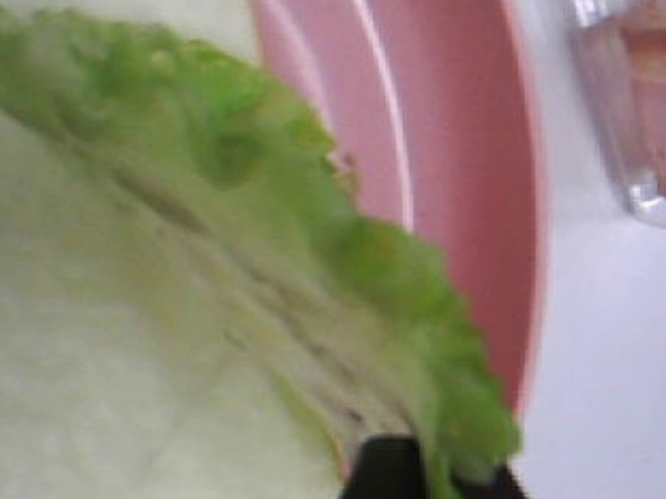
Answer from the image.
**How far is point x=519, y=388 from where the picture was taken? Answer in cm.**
~20.2 centimetres.

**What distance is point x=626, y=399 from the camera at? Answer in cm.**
~28.1 centimetres.

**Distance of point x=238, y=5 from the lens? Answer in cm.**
~16.3 centimetres.

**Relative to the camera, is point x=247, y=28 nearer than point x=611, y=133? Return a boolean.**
True

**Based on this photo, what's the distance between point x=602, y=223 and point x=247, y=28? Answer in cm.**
~13.6 centimetres.

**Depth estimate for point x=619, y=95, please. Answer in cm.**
~25.4 centimetres.

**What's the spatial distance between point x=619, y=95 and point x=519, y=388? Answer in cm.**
~9.0 centimetres.

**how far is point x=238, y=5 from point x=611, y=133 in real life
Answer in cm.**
~13.1 centimetres.

